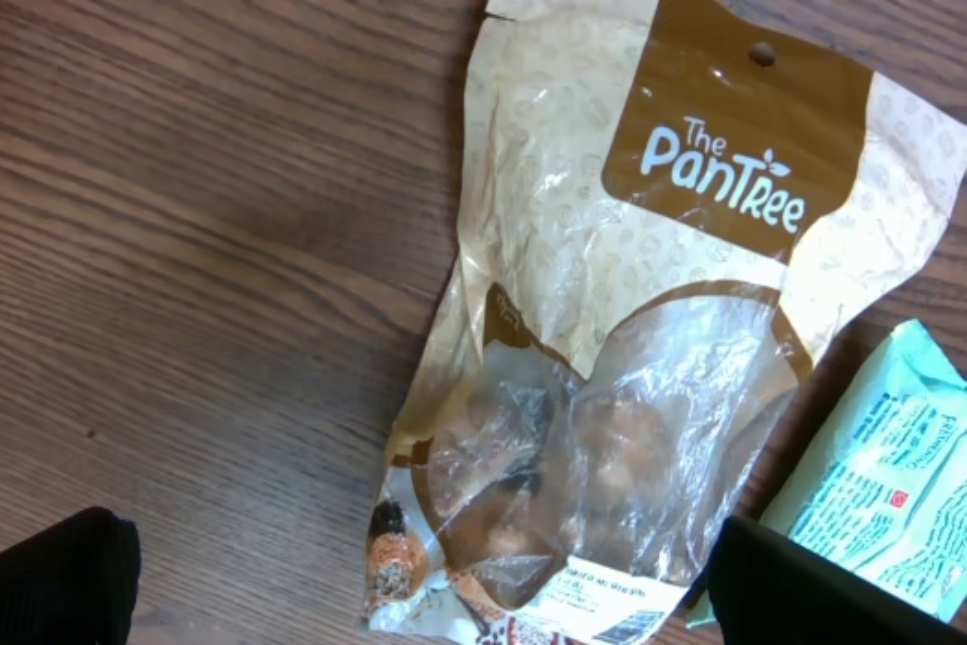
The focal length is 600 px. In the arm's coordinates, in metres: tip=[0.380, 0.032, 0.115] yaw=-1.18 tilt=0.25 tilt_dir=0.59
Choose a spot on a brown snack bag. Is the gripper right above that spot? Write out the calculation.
Brown snack bag: at (711, 174)
Spot straight below the gripper: (426, 363)
Error right in the picture ≈ 0.076 m
Error up in the picture ≈ 0.063 m
Picture right, in the arm's axes = (cos(yaw), sin(yaw)) = (cos(-1.18), sin(-1.18)) = (0.381, -0.925)
Picture up, in the arm's axes = (-sin(yaw), cos(yaw)) = (0.925, 0.381)
Move = error right × picture right + error up × picture up = 0.076 × (0.381, -0.925) + 0.063 × (0.925, 0.381) = (0.087, -0.046) m
Goal = tip + move = (0.380, 0.032) + (0.087, -0.046) = (0.467, -0.014) m
Length of the move = √(0.087² + (-0.046)²) = 0.098 m
Lined up (within 0.02 m)? 0.098 ≥ 0.02, so no
